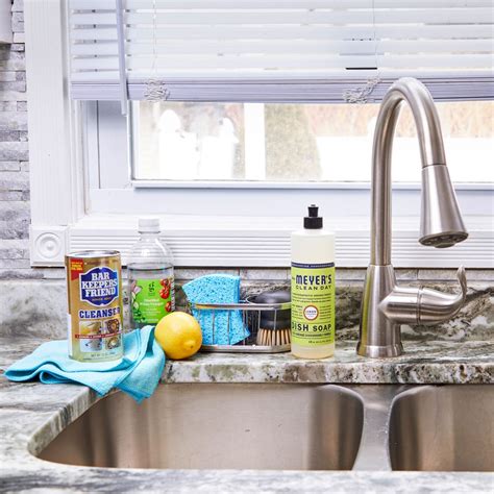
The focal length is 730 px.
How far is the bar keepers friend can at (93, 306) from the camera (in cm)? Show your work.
Edges: (92, 250), (97, 362)
True size ~ 16.9 cm
Apparent size = sqrt((97 - 92)**2 + (362 - 250)**2) = 112 px
Distance from the camera = focal length * true size / apparent size = 730 * 16.9 / 112 = 110.2 cm
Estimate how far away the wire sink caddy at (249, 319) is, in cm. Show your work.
Edges: (191, 311), (290, 311)
True size ~ 16.6 cm
Apparent size = 290 - 191 = 99 px
Distance from the camera = focal length * true size / apparent size = 730 * 16.6 / 99 = 122.4 cm
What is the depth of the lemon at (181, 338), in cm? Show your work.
Edges: (178, 311), (178, 360)
True size ~ 7.8 cm
Apparent size = 360 - 311 = 49 px
Distance from the camera = focal length * true size / apparent size = 730 * 7.8 / 49 = 116.2 cm
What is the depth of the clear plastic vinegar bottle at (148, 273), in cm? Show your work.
Edges: (148, 218), (153, 325)
True size ~ 18.5 cm
Apparent size = sqrt((153 - 148)**2 + (325 - 218)**2) = 107 px
Distance from the camera = focal length * true size / apparent size = 730 * 18.5 / 107 = 126.2 cm
